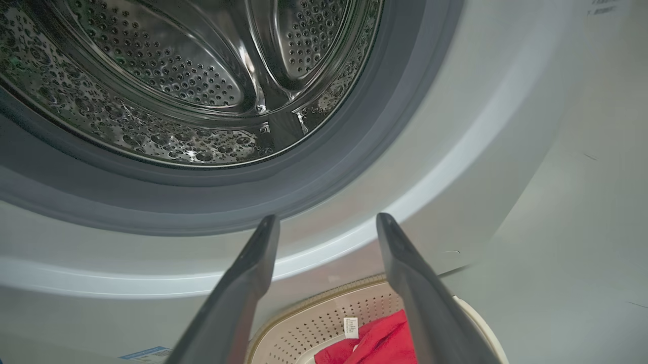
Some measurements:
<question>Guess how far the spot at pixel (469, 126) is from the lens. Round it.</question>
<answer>It's 0.20 m away.</answer>
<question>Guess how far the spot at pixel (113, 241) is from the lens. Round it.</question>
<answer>It's 0.21 m away.</answer>
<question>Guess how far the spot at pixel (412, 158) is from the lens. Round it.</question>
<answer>It's 0.22 m away.</answer>
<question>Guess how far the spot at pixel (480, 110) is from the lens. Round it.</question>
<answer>It's 0.19 m away.</answer>
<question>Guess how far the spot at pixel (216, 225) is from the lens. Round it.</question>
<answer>It's 0.24 m away.</answer>
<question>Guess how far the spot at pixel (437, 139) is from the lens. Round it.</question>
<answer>It's 0.21 m away.</answer>
